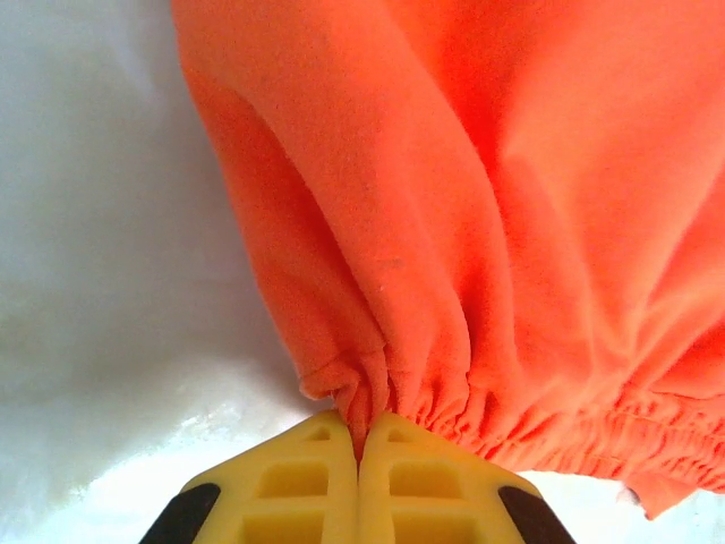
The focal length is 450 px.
**I want to know how far pixel (704, 470) is from the camera. Roughly is fine.**
0.21 m

**What's the distance from my viewpoint to pixel (33, 50)? Roughly is fine.**
0.08 m

**Ranking pixel (693, 453) and pixel (482, 85) by distance from the camera, which comes out farther?**
pixel (693, 453)

**Pixel (92, 188) closer than pixel (255, 490)? Answer yes or no.**
no

**Pixel (271, 44) — depth? Roughly is fine.**
0.08 m

